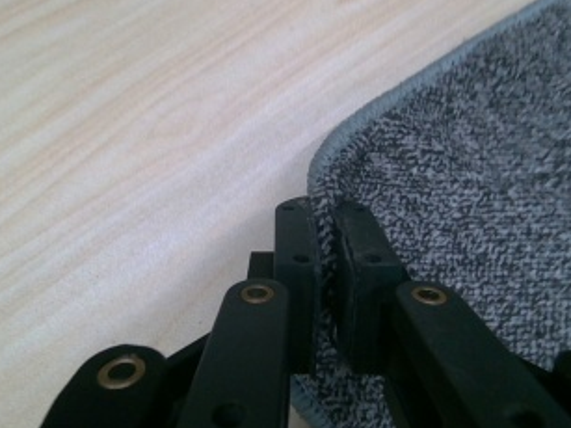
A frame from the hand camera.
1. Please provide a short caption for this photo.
Black gripper grasping a grey cloth's edge
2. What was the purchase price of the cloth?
The photo cannot show its price.
3. Along the viewing direction, how far away is the spot at column 99, row 194?
129 mm or so.
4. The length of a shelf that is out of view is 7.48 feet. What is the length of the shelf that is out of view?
The shelf is 7.48 feet long.
5. What's the camera's distance to the cloth at column 523, row 175?
Roughly 104 mm from the viewpoint.
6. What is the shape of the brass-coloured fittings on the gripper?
Round, like rings
7. Tell me the distance between the cloth at column 523, row 175 and the spot at column 291, row 103.
Around 74 mm, point to point.
